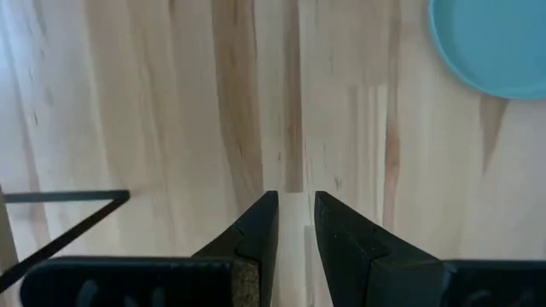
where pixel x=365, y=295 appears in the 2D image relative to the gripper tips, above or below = below
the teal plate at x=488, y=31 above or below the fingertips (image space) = above
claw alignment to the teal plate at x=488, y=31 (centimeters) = right 19.8, then up 7.9
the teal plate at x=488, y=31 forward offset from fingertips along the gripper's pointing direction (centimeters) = 19.7
